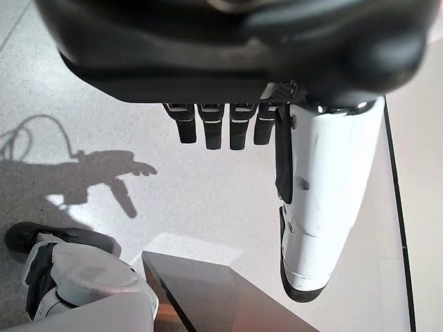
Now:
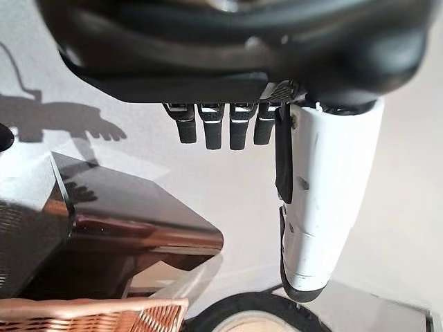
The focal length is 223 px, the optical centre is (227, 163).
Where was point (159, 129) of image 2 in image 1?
[232, 209]
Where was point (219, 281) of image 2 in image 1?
out of view
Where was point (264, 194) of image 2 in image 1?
[341, 262]
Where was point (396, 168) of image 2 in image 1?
out of view
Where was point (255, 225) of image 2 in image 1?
[339, 303]
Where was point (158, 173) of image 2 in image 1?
[236, 255]
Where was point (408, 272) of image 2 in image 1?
out of view
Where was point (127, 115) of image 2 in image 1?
[204, 200]
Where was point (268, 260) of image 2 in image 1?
out of view
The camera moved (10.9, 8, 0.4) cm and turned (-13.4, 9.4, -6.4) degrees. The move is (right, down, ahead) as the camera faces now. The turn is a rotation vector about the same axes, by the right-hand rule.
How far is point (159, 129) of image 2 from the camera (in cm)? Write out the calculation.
Match in image 1: (232, 209)
Lens distortion: small
Without the rotation = (232, 209) rotated by (13.4, -9.4, 6.4) degrees = (193, 155)
Disparity in x = 193 - 159 = 34 px
Pixels from centre = 193 - 227 = -34 px
Depth = (focal length * move right - pixels from centre * move ahead) / disparity = (223 * 10.9 - (-34) * 0.4) / 34 = (2430.7 - (-13.6)) / 34 = 2444.3 / 34 = 71.9 cm
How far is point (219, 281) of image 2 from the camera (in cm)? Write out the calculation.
Match in image 1: out of view, so can't triangulate
Depth by eye ~ 98.1 cm
